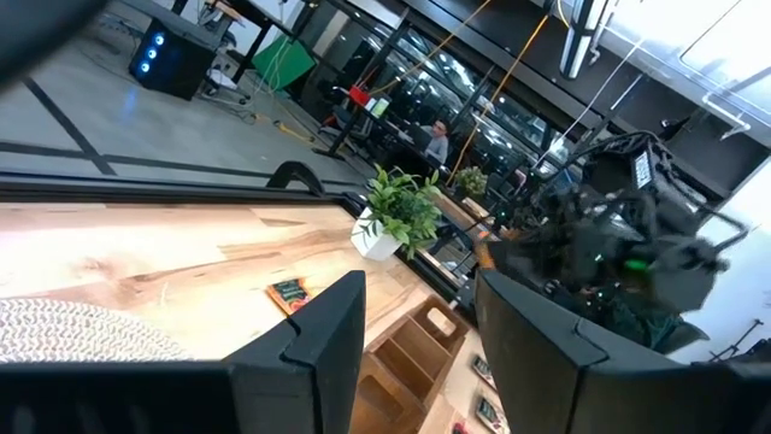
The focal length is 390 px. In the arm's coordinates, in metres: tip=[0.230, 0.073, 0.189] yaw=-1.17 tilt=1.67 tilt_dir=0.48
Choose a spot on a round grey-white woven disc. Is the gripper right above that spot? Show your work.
Round grey-white woven disc: pixel (54, 330)
Spot straight below the gripper: below the image
Error right in the image ≈ -0.124 m
Error up in the image ≈ 0.110 m
Image right, in the arm's axes = (cos(yaw), sin(yaw)) = (cos(-1.17), sin(-1.17)) = (0.390, -0.921)
Image up, in the arm's axes = (-sin(yaw), cos(yaw)) = (0.921, 0.390)
Move = error right × image right + error up × image up = -0.124 × (0.390, -0.921) + 0.110 × (0.921, 0.390) = (0.053, 0.157) m
New position = tip + move = (0.230, 0.073) + (0.053, 0.157) = (0.283, 0.230) m
Distance to move = √(0.053² + 0.157²) = 0.166 m
Lined up (within 0.02 m)? 0.166 ≥ 0.02, so no
